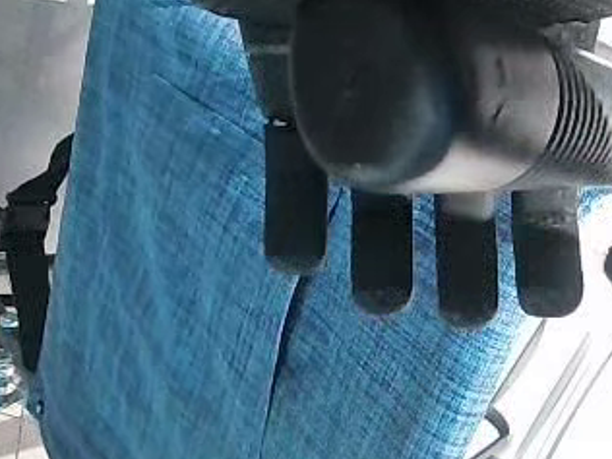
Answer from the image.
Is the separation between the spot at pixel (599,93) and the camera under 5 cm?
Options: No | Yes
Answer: No
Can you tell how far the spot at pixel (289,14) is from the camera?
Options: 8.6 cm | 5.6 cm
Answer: 8.6 cm
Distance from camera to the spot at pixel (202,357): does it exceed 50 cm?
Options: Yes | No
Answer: No
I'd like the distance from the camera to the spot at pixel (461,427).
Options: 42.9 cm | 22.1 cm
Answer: 22.1 cm
